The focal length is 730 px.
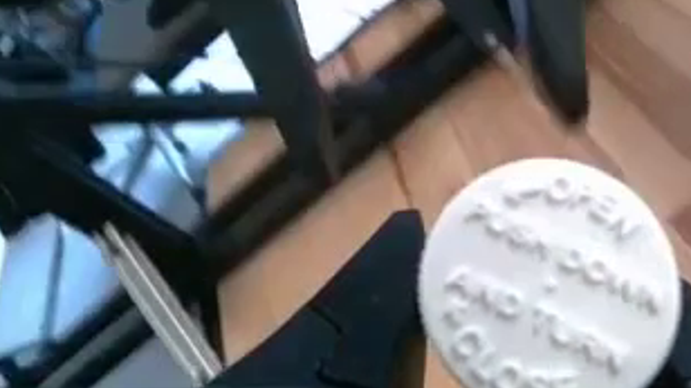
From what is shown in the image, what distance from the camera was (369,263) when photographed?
8.6cm

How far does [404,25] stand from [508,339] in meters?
0.63

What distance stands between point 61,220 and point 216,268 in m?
0.13

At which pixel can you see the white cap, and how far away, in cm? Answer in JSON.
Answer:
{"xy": [553, 290], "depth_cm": 6.5}

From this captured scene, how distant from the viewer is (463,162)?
1.694ft

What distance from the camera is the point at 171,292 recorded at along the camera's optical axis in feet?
1.92

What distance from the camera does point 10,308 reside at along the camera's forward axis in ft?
10.02

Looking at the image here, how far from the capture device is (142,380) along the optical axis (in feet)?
2.08

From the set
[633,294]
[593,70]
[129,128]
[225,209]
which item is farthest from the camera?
[225,209]

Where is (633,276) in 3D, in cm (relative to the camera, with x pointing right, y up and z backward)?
(2.6, -0.7, -6.3)

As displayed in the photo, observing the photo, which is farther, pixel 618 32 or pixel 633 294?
pixel 618 32

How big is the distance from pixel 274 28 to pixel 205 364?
48.8 cm

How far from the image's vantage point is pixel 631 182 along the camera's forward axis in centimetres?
41.2

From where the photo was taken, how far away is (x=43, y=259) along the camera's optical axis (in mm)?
3112

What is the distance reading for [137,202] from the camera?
59.1 centimetres

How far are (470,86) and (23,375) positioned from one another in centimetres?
50.6

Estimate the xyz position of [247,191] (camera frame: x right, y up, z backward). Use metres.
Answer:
(-0.084, 0.003, -0.659)

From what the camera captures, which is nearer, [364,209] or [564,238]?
[564,238]
